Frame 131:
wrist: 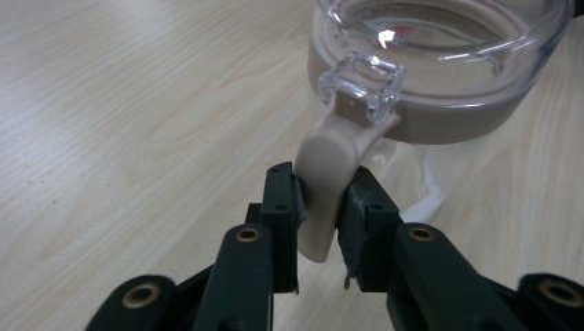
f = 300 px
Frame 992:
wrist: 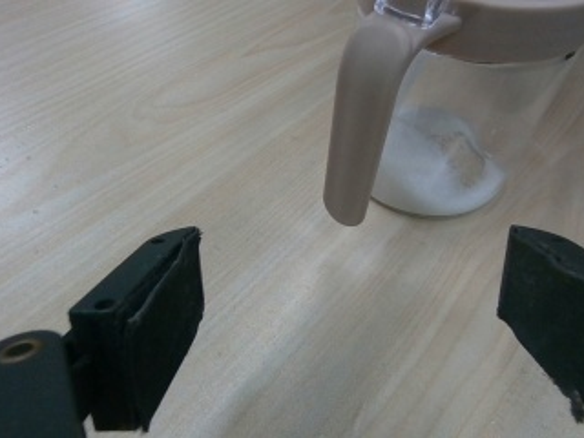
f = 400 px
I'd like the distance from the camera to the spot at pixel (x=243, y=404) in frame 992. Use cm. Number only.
12.9
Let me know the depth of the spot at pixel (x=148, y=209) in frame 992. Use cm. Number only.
18.1
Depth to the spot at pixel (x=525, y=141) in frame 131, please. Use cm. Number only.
19.8
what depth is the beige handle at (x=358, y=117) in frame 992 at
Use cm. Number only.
11.2
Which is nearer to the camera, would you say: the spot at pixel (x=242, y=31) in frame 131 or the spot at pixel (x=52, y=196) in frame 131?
spot at pixel (x=52, y=196) in frame 131
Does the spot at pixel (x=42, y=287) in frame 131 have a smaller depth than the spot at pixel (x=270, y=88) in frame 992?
Yes
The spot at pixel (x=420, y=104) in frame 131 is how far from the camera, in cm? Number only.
7.9
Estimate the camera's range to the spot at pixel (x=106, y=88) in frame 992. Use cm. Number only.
23.8
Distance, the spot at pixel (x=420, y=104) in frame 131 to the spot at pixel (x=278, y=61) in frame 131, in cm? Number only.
19.8
